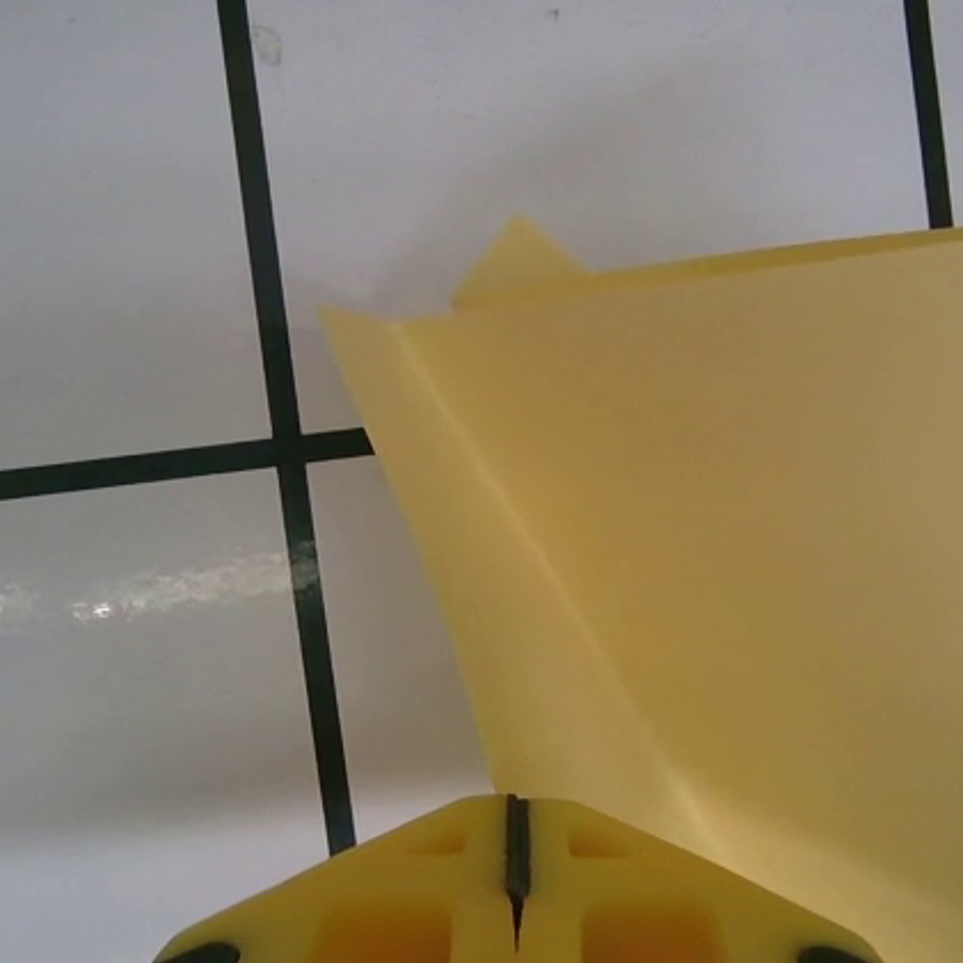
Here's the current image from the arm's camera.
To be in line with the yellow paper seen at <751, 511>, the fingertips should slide 3.4 centimetres to the right.
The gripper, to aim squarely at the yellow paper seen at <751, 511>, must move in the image up.
